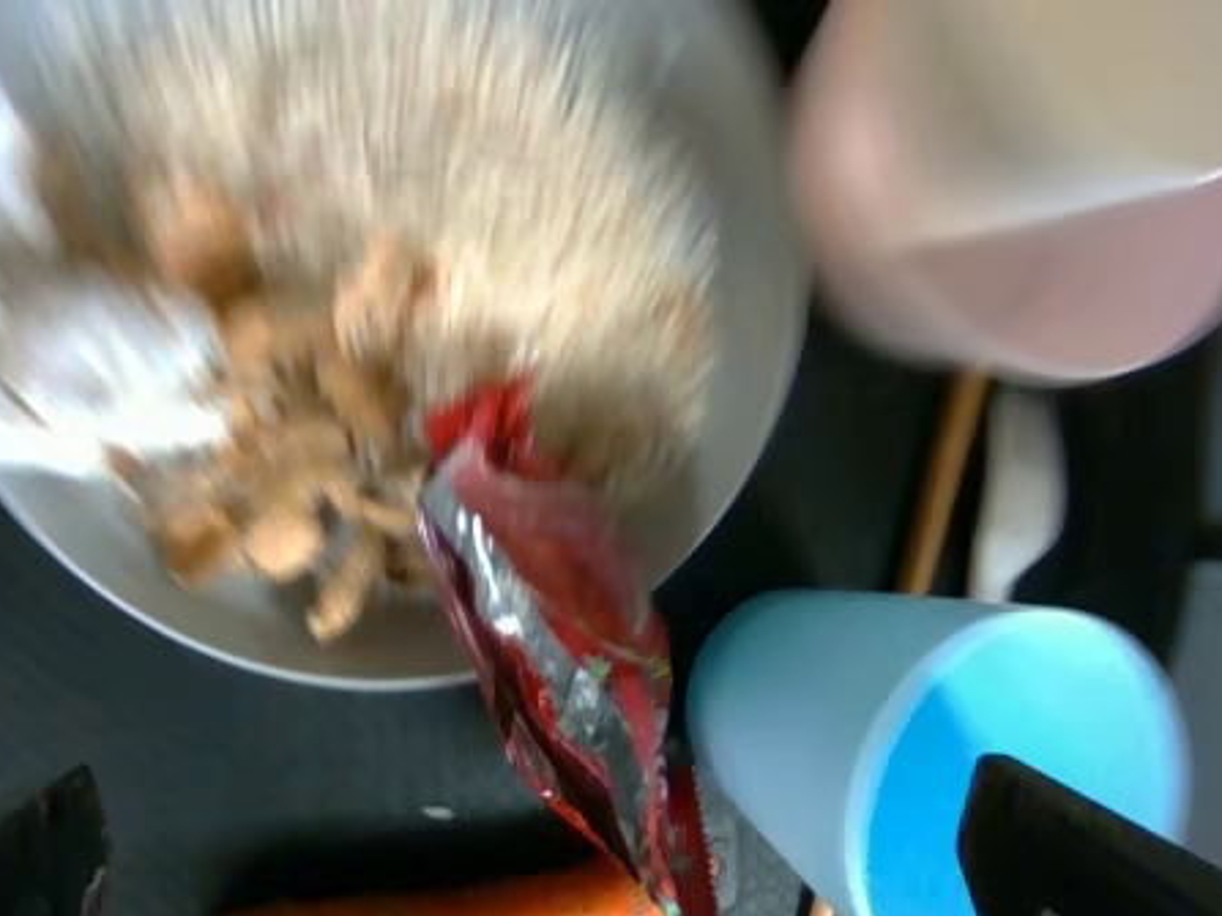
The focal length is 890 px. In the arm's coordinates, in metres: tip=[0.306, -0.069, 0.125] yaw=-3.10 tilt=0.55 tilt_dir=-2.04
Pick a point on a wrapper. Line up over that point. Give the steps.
Wrapper: pixel (553, 630)
Where the gripper would land: (395, 649)
Gap right in the picture ≈ 0.021 m
Gap up in the picture ≈ 0.010 m
Picture right, in the arm's axes = (cos(yaw), sin(yaw)) = (cos(-3.10), sin(-3.10)) = (-0.999, -0.042)
Picture up, in the arm's axes = (-sin(yaw), cos(yaw)) = (0.042, -0.999)
Move = gap right × picture right + gap up × picture up = 0.021 × (-0.999, -0.042) + 0.010 × (0.042, -0.999) = (-0.021, -0.011) m
New position = tip + move = (0.306, -0.069) + (-0.021, -0.011) = (0.285, -0.080) m
Distance to move = √((-0.021)² + (-0.011)²) = 0.024 m
Already lined up (within 0.02 m)? 0.024 ≥ 0.02, so no
